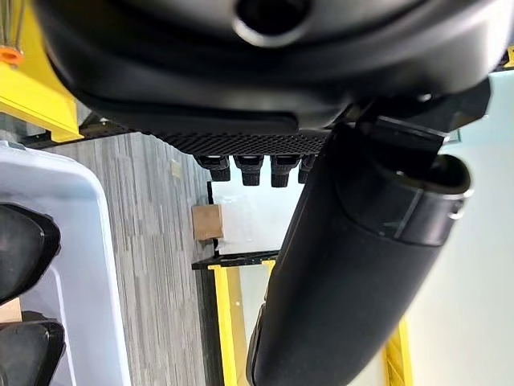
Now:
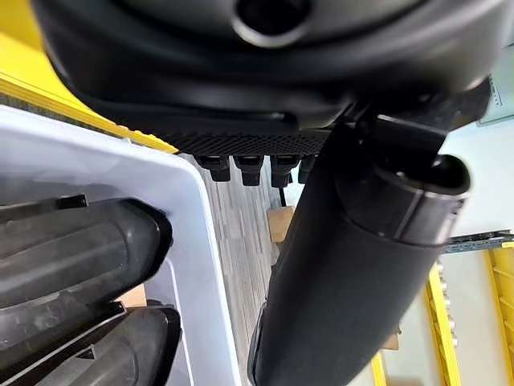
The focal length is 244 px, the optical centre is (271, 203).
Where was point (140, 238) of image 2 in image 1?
[17, 245]
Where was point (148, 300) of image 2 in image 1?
[27, 312]
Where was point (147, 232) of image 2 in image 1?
[27, 238]
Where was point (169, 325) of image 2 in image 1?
[51, 339]
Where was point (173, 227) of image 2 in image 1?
[61, 232]
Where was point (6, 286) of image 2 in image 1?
out of view
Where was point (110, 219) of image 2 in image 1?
out of view
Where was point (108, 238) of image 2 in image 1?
out of view
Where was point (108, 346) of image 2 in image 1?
out of view
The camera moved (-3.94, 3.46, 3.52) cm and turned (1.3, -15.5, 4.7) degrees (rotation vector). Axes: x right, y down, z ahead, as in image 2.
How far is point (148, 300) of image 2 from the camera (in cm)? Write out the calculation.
Match in image 1: (27, 312)
Lens distortion: small
Without the rotation = (27, 312) rotated by (-1.3, 15.5, -4.7) degrees = (139, 312)
Shift in y = 312 - 300 = 12 px
Pixels from centre = 312 - 203 = 109 px
Depth = (focal length * move down - pixels from centre * move ahead) / shift = (244 * 3.46 - 109 * 3.52) / 12 = (844.24 - 383.68) / 12 = 460.56 / 12 = 38.4 cm
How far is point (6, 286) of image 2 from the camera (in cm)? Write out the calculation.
Match in image 1: out of view, so can't triangulate
Depth by eye: about 18.6 cm
